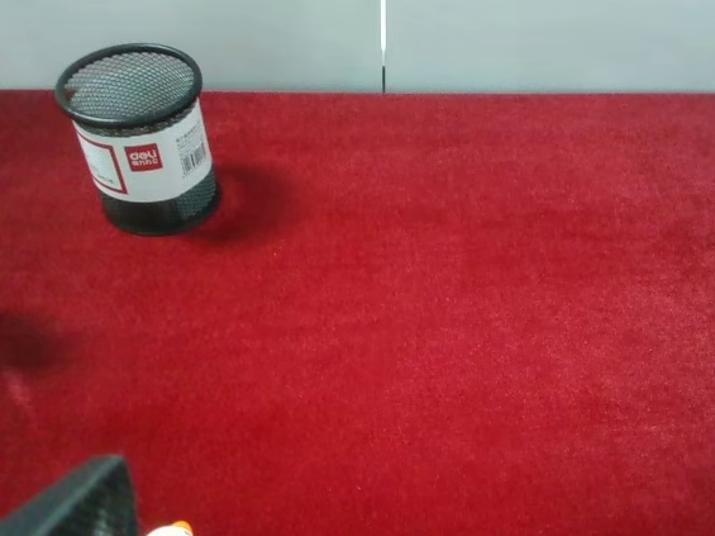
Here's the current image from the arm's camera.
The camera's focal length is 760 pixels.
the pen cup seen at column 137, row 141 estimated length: 0.127 metres
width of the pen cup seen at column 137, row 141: 0.079 metres
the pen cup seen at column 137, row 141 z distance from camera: 0.483 metres
